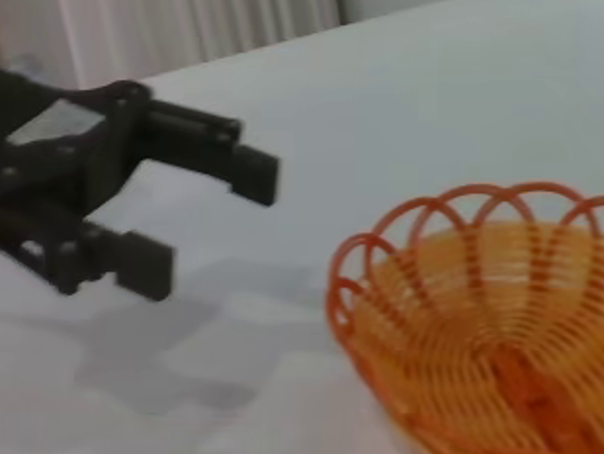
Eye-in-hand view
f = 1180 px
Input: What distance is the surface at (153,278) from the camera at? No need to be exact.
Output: The depth is 15 inches.
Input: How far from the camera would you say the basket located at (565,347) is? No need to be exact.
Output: 16 inches.
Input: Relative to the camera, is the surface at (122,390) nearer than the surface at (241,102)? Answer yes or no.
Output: yes
